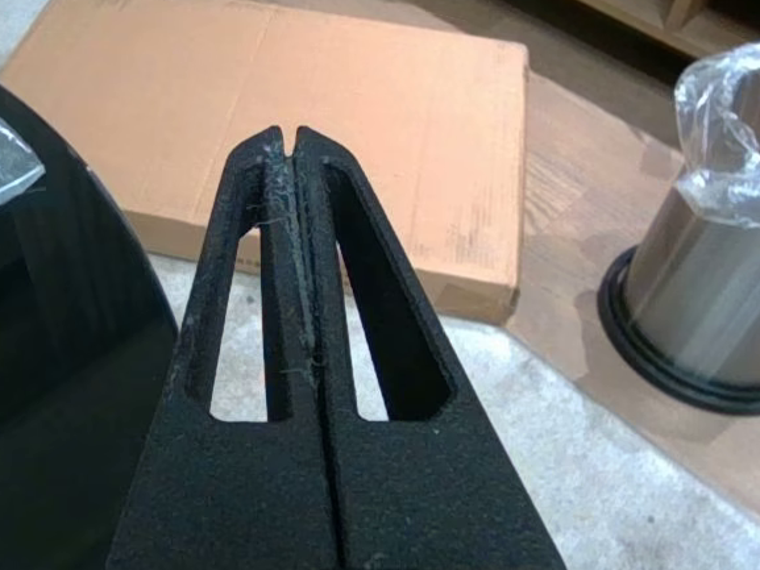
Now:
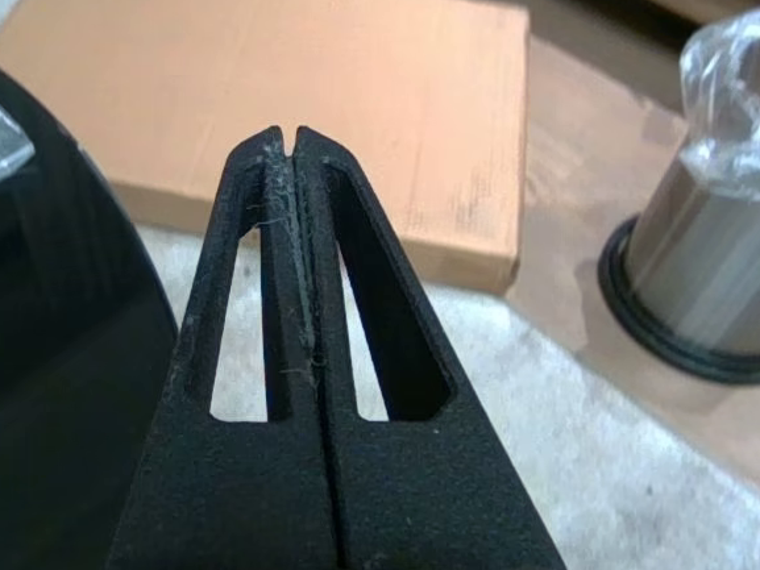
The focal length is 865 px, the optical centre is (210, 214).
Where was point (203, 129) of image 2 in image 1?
[207, 158]
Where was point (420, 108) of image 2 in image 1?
[421, 140]
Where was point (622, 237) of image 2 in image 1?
[621, 268]
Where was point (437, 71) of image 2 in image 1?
[438, 104]
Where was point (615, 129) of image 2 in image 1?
[614, 162]
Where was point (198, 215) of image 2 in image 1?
[200, 235]
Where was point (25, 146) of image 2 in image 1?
[36, 167]
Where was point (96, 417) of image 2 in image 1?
[102, 428]
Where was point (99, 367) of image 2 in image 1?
[105, 380]
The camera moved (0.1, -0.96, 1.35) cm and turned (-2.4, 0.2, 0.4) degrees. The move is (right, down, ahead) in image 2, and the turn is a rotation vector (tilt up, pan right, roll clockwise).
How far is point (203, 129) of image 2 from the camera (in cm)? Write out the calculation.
Same point in image 1: (207, 158)
Lens distortion: small
Without the rotation = (207, 158) rotated by (2.4, -0.2, -0.4) degrees = (203, 122)
Parallax in y = 122 − 129 = -7 px, too small to triangulate
Depth ≈ 105.9 cm
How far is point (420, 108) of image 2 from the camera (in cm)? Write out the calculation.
Same point in image 1: (421, 140)
Lens distortion: small
Without the rotation = (421, 140) rotated by (2.4, -0.2, -0.4) degrees = (418, 102)
Parallax in y = 102 − 108 = -6 px, too small to triangulate
Depth ≈ 108.6 cm
